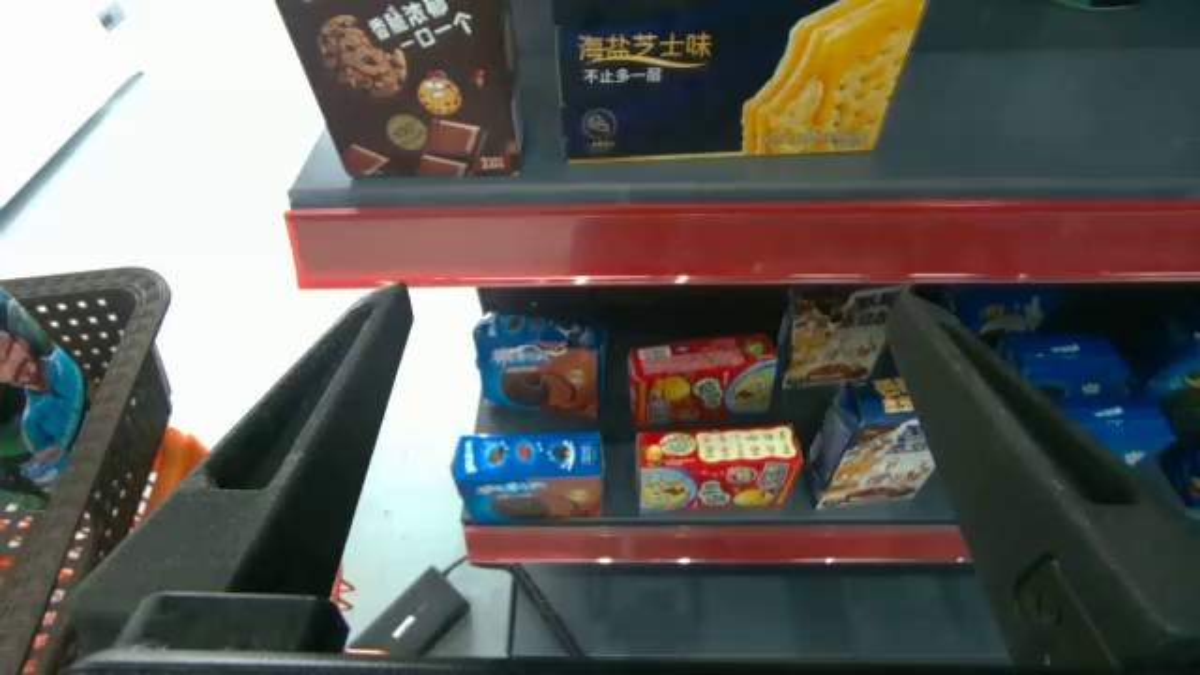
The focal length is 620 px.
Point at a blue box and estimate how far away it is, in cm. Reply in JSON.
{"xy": [527, 475], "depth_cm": 52.0}
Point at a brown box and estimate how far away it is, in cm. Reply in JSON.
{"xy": [405, 59], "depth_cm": 24.1}
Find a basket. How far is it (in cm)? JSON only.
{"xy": [98, 310], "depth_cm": 33.7}
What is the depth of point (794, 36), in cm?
24.6
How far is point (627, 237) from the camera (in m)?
0.28
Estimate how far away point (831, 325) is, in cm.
60.5
